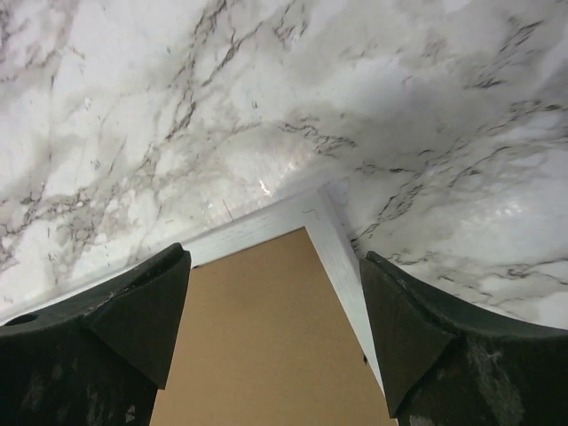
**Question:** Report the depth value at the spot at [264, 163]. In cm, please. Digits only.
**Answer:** 19.5

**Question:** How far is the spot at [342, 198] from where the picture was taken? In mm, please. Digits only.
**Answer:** 187

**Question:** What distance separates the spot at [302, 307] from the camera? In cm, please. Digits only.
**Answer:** 21.1

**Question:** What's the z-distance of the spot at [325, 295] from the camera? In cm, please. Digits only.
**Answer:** 20.4

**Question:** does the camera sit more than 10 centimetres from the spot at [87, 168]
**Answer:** Yes.

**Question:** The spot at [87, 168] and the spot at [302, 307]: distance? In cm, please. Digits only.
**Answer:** 17.1

